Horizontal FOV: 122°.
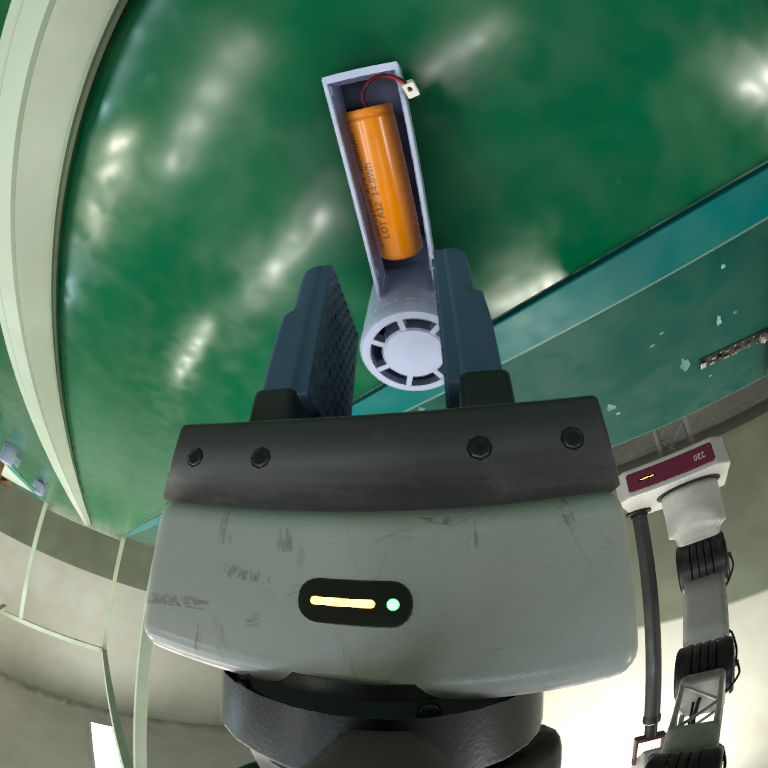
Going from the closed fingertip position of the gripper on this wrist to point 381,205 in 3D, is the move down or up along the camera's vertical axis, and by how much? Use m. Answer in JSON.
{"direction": "up", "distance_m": 0.045}

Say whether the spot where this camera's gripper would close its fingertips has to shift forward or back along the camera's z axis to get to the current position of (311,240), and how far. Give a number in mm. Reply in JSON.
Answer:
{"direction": "forward", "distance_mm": 66}

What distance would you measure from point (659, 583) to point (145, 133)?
2930 millimetres

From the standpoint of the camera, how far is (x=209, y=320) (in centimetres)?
25.0

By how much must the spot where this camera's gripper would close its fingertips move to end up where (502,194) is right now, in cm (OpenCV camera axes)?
(5.9, -6.7, 3.5)

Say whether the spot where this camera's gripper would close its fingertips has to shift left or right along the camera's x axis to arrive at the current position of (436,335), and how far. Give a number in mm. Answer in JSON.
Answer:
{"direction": "right", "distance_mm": 22}

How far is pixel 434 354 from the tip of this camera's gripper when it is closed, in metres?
0.05

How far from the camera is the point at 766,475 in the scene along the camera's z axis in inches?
53.46

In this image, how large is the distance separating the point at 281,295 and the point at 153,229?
99 mm

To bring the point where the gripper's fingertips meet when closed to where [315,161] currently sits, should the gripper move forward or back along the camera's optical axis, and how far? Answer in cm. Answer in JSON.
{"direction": "forward", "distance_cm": 2.6}

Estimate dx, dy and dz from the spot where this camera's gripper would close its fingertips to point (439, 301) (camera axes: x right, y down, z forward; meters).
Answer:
(0.012, 0.009, -0.032)

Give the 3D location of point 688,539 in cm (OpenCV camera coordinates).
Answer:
(81.0, 41.4, 65.2)

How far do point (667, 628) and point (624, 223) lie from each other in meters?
2.76

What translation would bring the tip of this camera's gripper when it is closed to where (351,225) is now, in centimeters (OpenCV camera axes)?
(-2.1, -5.6, 5.8)

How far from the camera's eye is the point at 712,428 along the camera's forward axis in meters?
1.81

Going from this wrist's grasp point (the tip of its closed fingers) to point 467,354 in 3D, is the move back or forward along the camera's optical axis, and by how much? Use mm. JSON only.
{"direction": "back", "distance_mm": 45}

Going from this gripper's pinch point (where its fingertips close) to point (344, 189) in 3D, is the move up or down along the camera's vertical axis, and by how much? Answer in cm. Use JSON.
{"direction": "up", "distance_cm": 6.9}

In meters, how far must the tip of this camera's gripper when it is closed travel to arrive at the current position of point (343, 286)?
0.10

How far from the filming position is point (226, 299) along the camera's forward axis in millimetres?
233

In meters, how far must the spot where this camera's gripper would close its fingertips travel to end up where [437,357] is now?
0.05
